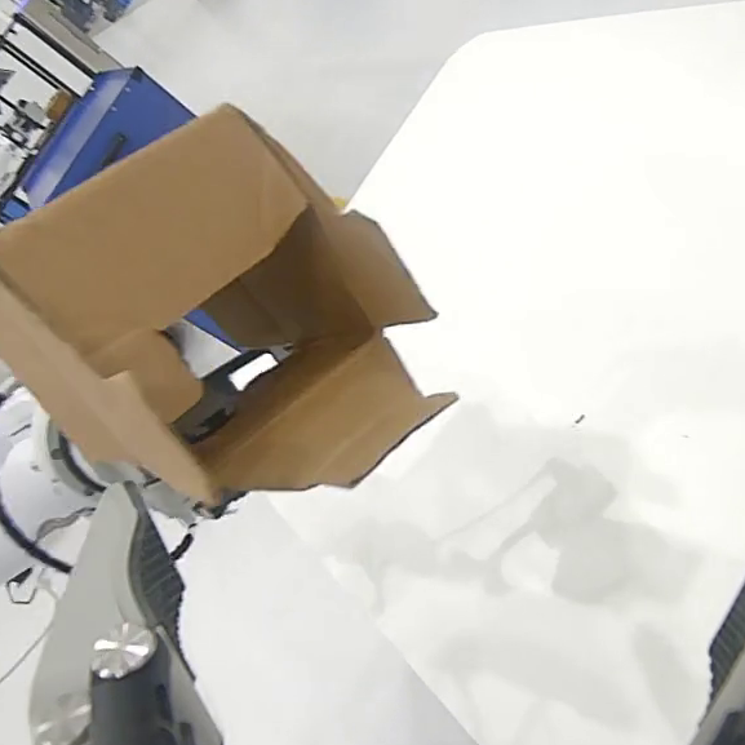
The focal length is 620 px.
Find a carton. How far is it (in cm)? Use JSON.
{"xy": [162, 220], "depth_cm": 15.4}
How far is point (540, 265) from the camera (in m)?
0.527
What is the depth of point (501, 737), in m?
0.374
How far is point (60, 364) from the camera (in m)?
0.152
